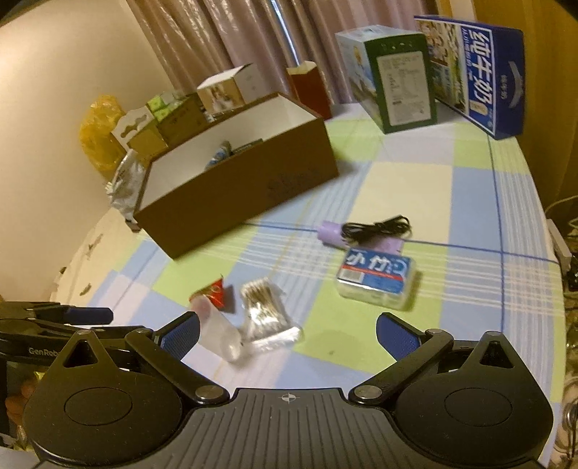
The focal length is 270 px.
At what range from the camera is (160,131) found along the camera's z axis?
112.6cm

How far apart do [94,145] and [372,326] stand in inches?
69.94

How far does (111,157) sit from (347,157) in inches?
61.19

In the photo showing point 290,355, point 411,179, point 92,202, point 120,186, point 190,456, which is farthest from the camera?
point 92,202

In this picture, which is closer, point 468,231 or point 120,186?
point 468,231

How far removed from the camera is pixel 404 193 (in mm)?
382

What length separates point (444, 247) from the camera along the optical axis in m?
0.301

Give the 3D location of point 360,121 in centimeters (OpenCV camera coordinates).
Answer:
(16.9, -29.8, 56.8)

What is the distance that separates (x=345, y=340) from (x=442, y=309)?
113 mm

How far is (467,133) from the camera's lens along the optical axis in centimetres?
42.0

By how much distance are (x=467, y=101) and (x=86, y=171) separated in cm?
197.6

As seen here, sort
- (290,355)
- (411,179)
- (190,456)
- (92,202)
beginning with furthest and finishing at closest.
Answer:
(92,202)
(411,179)
(290,355)
(190,456)

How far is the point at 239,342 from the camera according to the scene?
307 millimetres

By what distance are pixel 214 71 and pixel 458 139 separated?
1670mm

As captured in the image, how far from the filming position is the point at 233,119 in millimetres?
560

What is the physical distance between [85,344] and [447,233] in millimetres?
372

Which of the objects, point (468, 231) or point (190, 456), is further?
point (468, 231)

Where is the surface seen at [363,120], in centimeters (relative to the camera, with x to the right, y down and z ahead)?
(17.7, -30.3, 56.7)

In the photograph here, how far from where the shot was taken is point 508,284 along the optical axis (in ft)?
0.773

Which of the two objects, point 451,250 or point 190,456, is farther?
point 451,250

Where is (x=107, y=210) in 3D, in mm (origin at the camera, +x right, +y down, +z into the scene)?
(-1282, -278, 1597)

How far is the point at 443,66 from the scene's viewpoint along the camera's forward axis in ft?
1.408

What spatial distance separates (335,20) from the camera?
1.016 metres
